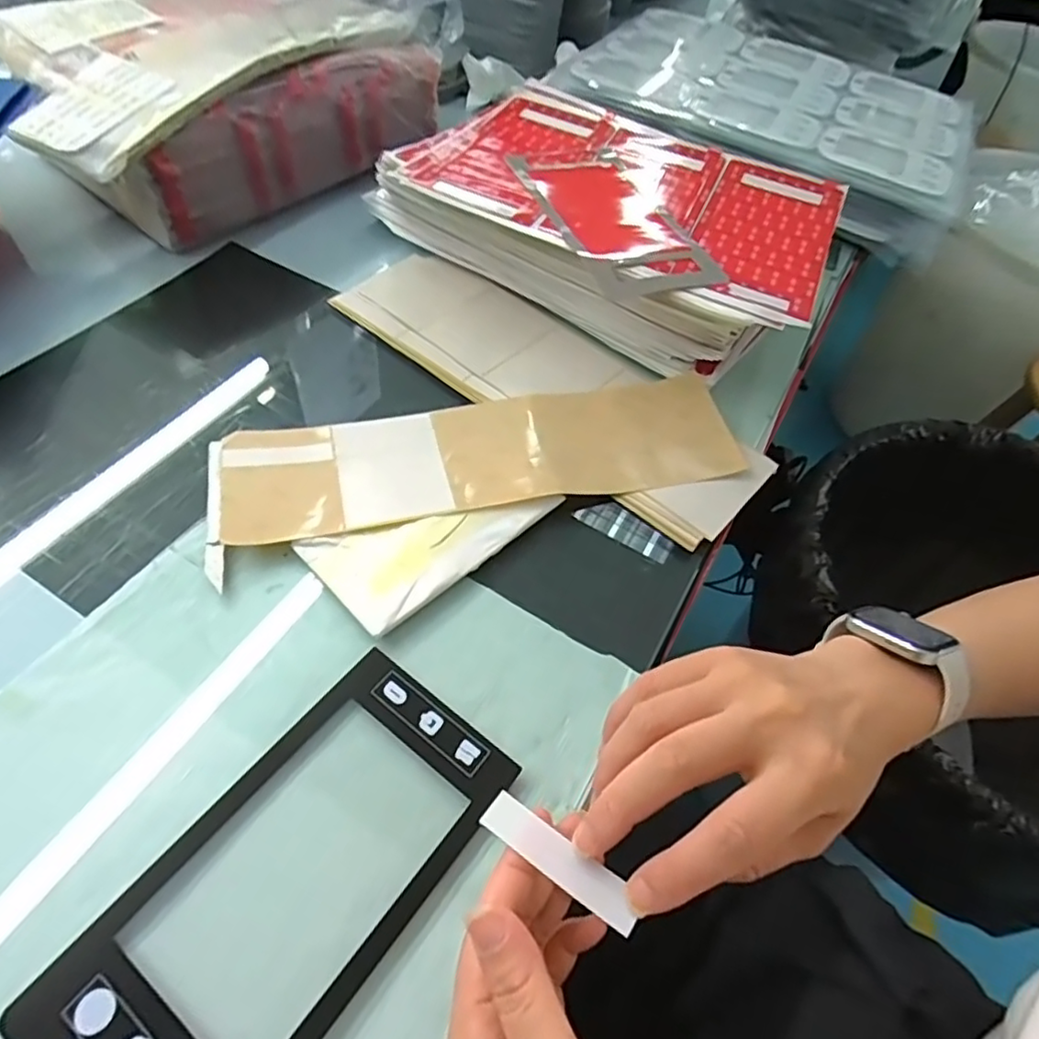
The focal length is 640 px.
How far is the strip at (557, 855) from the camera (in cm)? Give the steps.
Edges: (489, 806), (637, 919)
Real size ≈ 7.0 cm
Apparent size = √((637 - 489)² + (919 - 806)²) = 186 px
Depth = focal length × real size / apparent size = 640 × 7.0 / 186 = 24.1 cm
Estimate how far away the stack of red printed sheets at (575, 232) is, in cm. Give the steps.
Edges: (380, 156), (815, 302)
Real size ≈ 37.7 cm
Apparent size = √((815 - 380)² + (302 - 156)²) = 459 px
Depth = focal length × real size / apparent size = 640 × 37.7 / 459 = 52.6 cm
